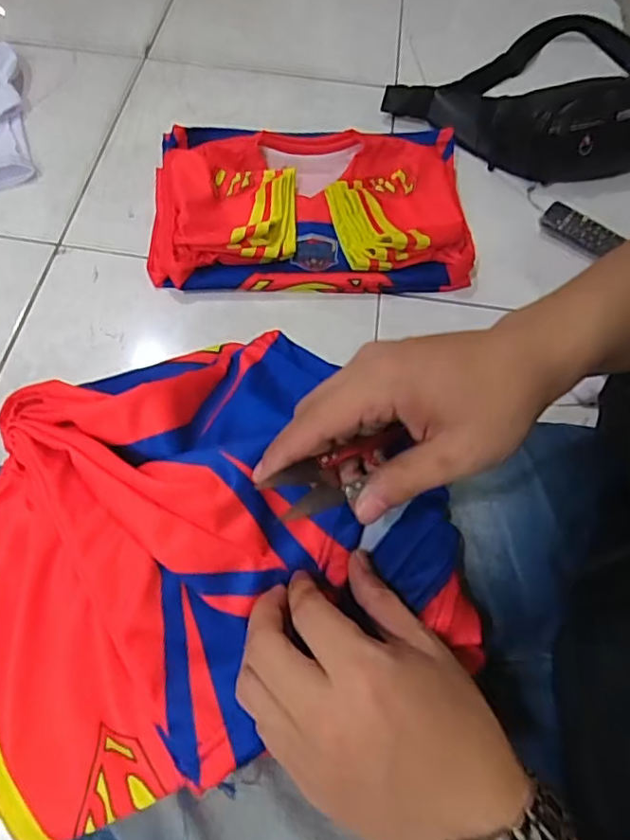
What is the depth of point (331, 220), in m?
0.73
